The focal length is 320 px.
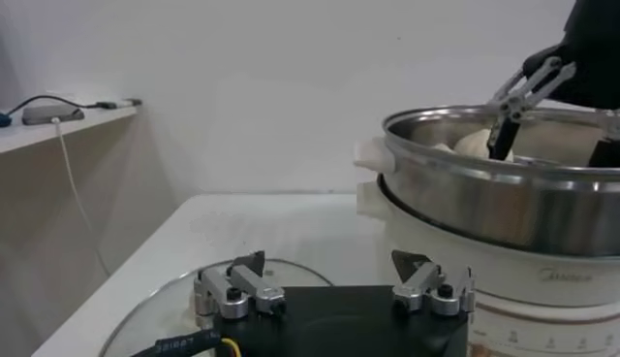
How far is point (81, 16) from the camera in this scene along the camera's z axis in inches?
24.64

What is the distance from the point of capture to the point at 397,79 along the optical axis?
2.082 ft

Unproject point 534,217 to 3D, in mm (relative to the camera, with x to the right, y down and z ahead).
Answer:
(169, 28, 241)

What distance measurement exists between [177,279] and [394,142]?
14.11 inches

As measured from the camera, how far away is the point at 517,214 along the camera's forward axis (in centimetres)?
24.5

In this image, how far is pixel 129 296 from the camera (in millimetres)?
431

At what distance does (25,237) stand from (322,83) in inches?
33.75

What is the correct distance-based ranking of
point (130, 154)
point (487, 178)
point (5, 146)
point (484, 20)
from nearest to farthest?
point (487, 178) < point (5, 146) < point (484, 20) < point (130, 154)

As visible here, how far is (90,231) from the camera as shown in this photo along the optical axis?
0.801 meters

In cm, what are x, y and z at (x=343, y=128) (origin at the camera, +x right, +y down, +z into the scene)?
(6.5, -11.3, 68.0)

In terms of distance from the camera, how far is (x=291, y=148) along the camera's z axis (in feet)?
2.308

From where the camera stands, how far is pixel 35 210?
0.788m

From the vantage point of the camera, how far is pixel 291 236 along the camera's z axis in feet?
1.852

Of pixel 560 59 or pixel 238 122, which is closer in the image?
pixel 560 59

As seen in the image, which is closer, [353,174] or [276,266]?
[276,266]

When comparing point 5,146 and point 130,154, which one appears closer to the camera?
point 5,146

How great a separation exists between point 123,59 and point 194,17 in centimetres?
17.8

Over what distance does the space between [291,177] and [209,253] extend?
0.887 ft

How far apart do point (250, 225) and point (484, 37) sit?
0.567 m

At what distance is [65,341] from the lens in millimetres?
363

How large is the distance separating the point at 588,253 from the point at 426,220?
119mm

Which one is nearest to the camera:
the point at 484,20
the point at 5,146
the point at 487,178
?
the point at 487,178

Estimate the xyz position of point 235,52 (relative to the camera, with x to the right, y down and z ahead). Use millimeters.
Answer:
(-155, -257, 635)
